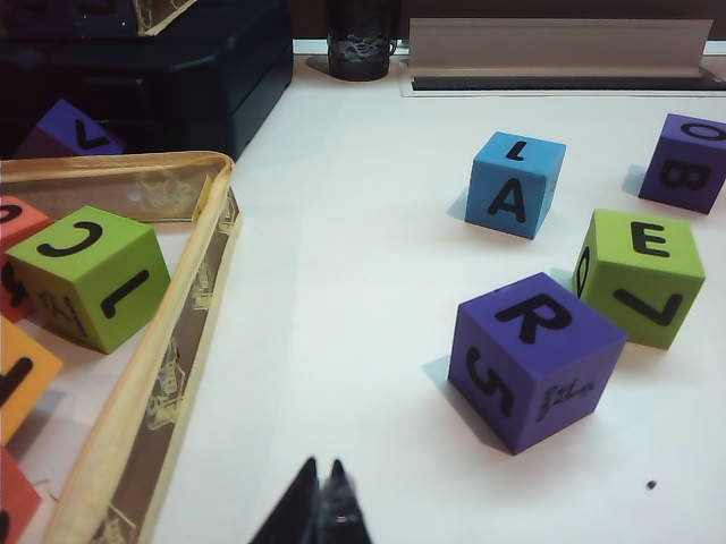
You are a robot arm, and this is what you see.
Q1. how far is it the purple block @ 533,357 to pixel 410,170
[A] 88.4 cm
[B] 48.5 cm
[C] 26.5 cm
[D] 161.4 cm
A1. C

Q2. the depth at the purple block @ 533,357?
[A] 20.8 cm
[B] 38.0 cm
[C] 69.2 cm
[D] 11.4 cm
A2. A

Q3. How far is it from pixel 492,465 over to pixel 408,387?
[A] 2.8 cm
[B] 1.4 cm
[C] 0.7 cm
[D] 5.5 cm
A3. D

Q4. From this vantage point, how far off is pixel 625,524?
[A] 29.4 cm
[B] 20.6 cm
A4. B

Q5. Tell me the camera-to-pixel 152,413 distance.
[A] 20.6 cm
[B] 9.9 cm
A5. A

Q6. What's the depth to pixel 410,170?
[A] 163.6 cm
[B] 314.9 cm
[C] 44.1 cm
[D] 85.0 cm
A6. C

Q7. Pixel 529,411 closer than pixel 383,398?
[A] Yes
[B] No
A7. A

